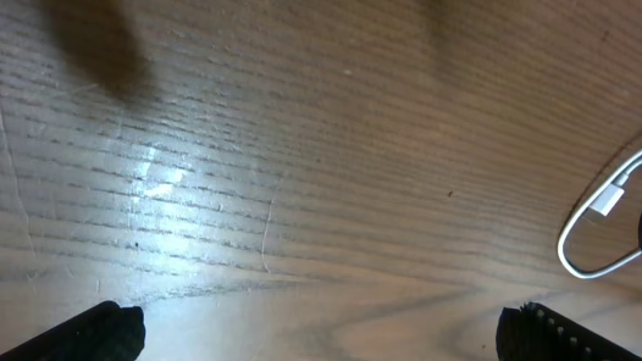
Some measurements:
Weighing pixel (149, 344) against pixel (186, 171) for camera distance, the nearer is pixel (186, 171).
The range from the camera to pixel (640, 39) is 0.176 m.
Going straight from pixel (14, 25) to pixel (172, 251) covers 0.089 m.
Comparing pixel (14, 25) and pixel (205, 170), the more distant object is pixel (205, 170).
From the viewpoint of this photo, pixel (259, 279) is 0.177 m away.
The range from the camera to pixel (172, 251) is 0.155 m.
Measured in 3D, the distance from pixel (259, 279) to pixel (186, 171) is 0.064 m.
